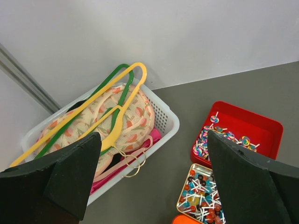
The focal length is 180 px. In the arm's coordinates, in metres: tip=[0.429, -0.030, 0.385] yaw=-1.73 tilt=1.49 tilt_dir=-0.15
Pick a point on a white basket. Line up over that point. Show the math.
White basket: at (168, 119)
Spot straight below the gripper: (170, 206)
Gap right in the picture ~ 0.008 m
Gap up in the picture ~ 0.188 m
Picture right, in the arm's axes = (cos(yaw), sin(yaw)) = (cos(-1.73), sin(-1.73)) = (-0.159, -0.987)
Picture up, in the arm's axes = (-sin(yaw), cos(yaw)) = (0.987, -0.159)
Move = gap right * picture right + gap up * picture up = 0.008 * (-0.159, -0.987) + 0.188 * (0.987, -0.159) = (0.184, -0.038) m
Target = tip + move = (0.429, -0.030) + (0.184, -0.038) = (0.613, -0.068) m
Length of the move = sqrt(0.184**2 + (-0.038)**2) = 0.188 m
Lined up before moving (within 0.02 m)? 0.188 >= 0.02, so no
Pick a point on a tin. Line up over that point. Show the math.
Tin: at (201, 192)
Spot straight below the gripper: (170, 206)
Gap right in the picture ~ 0.078 m
Gap up in the picture ~ 0.025 m
Picture right, in the arm's axes = (cos(yaw), sin(yaw)) = (cos(-1.73), sin(-1.73)) = (-0.159, -0.987)
Picture up, in the arm's axes = (-sin(yaw), cos(yaw)) = (0.987, -0.159)
Move = gap right * picture right + gap up * picture up = 0.078 * (-0.159, -0.987) + 0.025 * (0.987, -0.159) = (0.012, -0.081) m
Target = tip + move = (0.429, -0.030) + (0.012, -0.081) = (0.441, -0.111) m
Length of the move = sqrt(0.012**2 + (-0.081)**2) = 0.082 m
Lined up before moving (within 0.02 m)? 0.082 >= 0.02, so no
